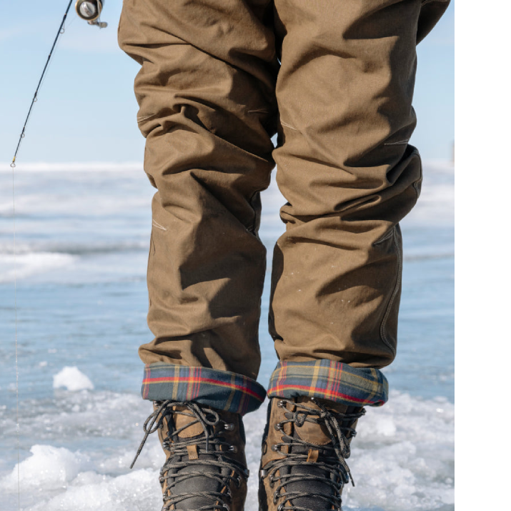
**Question:** Sanity check: how long is the ice chunk at (45, 468) really? (in meters) Answer in JSON.
**Answer:** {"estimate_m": 0.13}

**Question:** What does the rolled pant cuff at (201, 387) measure lengthwise? (in meters) Answer in JSON.
**Answer:** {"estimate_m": 0.16}

**Question:** How far away does the ice chunk at (45, 468) sit from the point where this was shot? (in meters) Answer in JSON.
**Answer:** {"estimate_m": 1.70}

